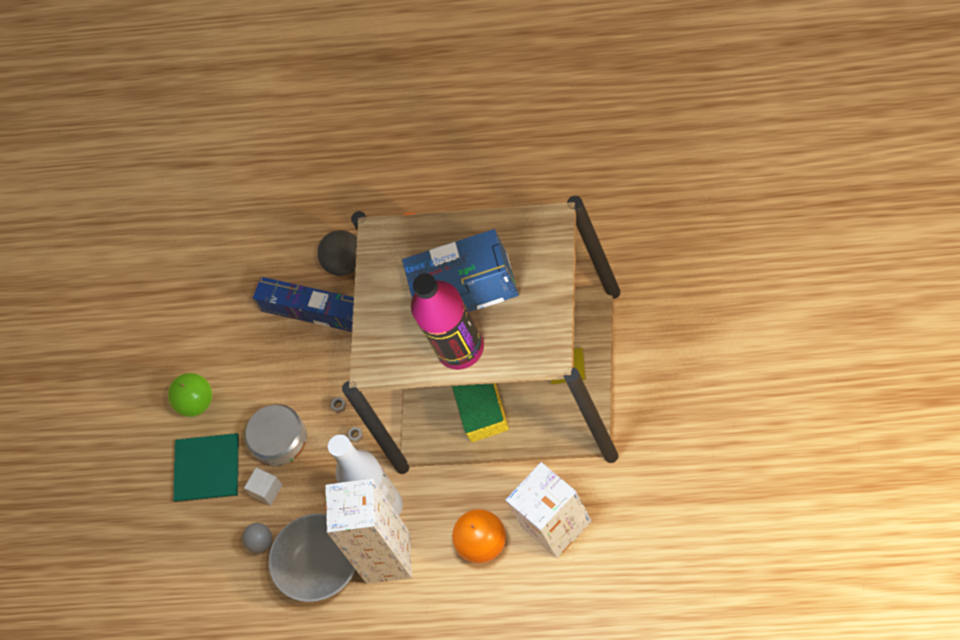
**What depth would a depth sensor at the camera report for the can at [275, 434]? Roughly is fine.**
Approximately 14 feet

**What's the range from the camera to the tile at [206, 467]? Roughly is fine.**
Approximately 14 feet

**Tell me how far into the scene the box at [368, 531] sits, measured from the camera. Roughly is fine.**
Approximately 13 feet

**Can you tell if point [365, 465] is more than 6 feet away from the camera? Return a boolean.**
True

